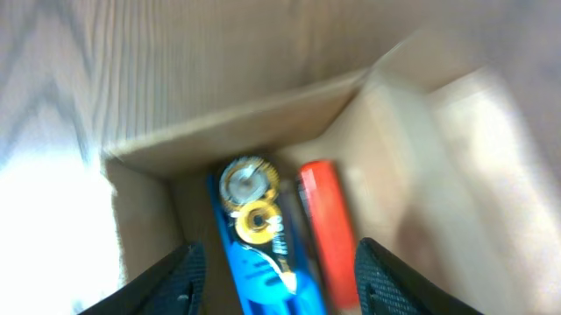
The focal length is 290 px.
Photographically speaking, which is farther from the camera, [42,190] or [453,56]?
[453,56]

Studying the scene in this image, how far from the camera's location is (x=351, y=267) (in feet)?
0.640

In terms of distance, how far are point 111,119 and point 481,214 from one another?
1.066 ft

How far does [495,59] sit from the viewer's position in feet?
0.923

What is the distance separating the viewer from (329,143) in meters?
0.230

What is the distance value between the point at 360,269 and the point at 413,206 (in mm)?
69

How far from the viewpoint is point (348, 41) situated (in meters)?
0.271

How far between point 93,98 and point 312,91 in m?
0.197

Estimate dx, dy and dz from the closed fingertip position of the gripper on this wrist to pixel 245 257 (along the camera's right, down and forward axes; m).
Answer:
(-0.021, 0.033, 0.096)

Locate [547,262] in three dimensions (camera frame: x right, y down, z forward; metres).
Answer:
(0.230, 0.091, 0.241)

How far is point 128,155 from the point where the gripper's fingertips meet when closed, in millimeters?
90

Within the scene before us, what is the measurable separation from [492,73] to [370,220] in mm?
211

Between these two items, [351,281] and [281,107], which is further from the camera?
[351,281]

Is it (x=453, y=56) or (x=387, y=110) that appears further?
(x=453, y=56)

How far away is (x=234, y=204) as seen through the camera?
7.48 inches

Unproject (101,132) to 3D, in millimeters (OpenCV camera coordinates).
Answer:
(-145, -20, 233)

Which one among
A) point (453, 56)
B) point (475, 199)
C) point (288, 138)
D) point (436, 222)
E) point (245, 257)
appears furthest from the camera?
point (453, 56)

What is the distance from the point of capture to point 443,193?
0.172m

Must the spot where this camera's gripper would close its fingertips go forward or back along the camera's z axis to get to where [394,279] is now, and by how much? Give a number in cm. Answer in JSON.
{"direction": "back", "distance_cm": 2.8}

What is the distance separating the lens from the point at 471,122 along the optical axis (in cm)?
26.5

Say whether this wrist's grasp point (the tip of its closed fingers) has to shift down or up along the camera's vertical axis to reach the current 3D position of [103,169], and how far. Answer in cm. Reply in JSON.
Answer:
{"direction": "up", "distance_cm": 2.9}

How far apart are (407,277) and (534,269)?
261mm

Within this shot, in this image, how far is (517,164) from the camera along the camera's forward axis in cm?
25.9

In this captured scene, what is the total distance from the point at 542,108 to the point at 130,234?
0.365 m

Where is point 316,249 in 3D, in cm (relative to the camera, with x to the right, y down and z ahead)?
(2.9, 7.1, 21.4)

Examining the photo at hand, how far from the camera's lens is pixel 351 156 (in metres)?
0.194

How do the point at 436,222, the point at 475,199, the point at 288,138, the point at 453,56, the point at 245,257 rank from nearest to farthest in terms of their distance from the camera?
1. the point at 436,222
2. the point at 245,257
3. the point at 288,138
4. the point at 475,199
5. the point at 453,56
